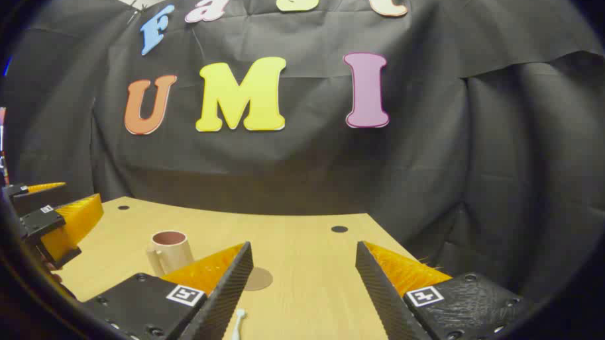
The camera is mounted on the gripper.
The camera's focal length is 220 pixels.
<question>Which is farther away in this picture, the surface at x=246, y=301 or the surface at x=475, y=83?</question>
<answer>The surface at x=475, y=83.</answer>
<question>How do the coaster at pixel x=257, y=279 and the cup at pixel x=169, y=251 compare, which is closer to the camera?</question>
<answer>The cup.</answer>
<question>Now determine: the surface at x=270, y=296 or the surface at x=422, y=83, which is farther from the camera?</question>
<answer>The surface at x=422, y=83.</answer>
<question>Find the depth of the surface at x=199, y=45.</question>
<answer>29.4 inches.</answer>
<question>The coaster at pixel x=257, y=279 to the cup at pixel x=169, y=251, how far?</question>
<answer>7.9 inches.</answer>
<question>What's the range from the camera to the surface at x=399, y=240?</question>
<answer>29.9 inches.</answer>
